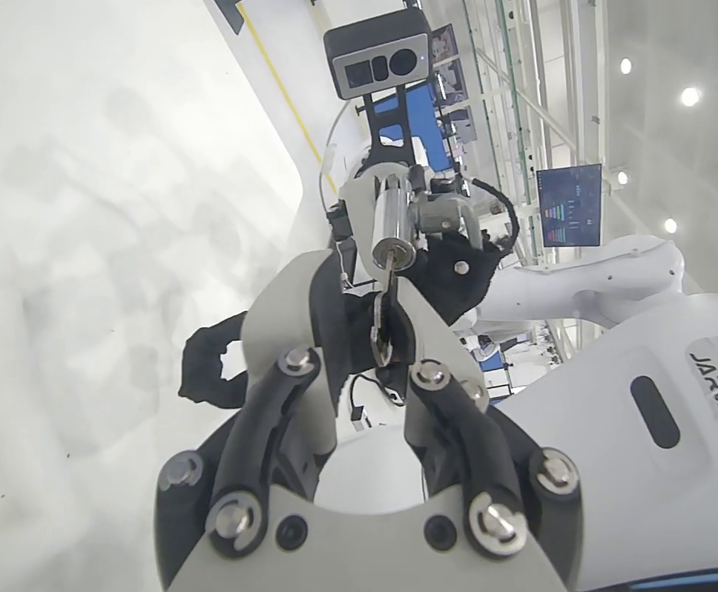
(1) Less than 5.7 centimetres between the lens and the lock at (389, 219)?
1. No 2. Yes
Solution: 1. No
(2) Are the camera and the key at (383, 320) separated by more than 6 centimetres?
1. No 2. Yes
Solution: 2. Yes
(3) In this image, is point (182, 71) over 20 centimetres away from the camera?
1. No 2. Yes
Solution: 2. Yes
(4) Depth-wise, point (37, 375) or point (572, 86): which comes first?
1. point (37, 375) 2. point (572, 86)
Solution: 1. point (37, 375)
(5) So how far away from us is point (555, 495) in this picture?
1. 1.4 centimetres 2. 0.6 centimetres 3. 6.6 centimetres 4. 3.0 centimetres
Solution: 3. 6.6 centimetres
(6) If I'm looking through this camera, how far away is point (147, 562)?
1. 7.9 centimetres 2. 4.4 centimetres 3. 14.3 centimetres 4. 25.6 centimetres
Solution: 4. 25.6 centimetres
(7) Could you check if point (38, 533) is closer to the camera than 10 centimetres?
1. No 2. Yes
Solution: 1. No
